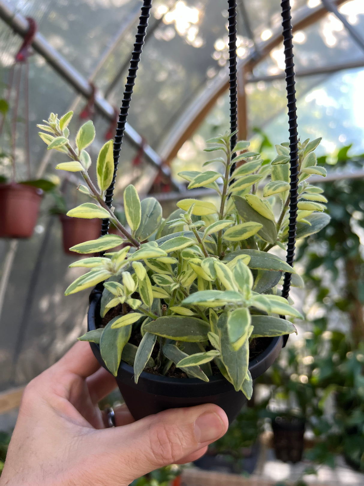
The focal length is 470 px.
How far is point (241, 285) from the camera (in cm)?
22.1
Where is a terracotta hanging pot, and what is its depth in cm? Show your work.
Location: (79, 231)
Edge pixels: (62, 237), (100, 223)
Apparent span = sqrt((100 - 62)**2 + (237 - 223)**2) = 40 px
Physical span ~ 7.6 cm
Distance = focal length * physical span / apparent span = 470 * 7.6 / 40 = 89.3 cm
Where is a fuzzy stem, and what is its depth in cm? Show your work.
Location: (224, 196)
Edge pixels: (217, 254), (229, 143)
Apparent span = sqrt((229 - 217)**2 + (254 - 143)**2) = 112 px
Physical span ~ 6.6 cm
Distance = focal length * physical span / apparent span = 470 * 6.6 / 112 = 27.7 cm
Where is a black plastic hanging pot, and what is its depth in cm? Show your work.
Location: (179, 387)
Edge pixels: (99, 362), (259, 375)
Apparent span = sqrt((259 - 99)**2 + (375 - 362)**2) = 161 px
Physical span ~ 9.3 cm
Distance = focal length * physical span / apparent span = 470 * 9.3 / 161 = 27.1 cm
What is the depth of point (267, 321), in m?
0.253
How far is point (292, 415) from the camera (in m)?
1.056
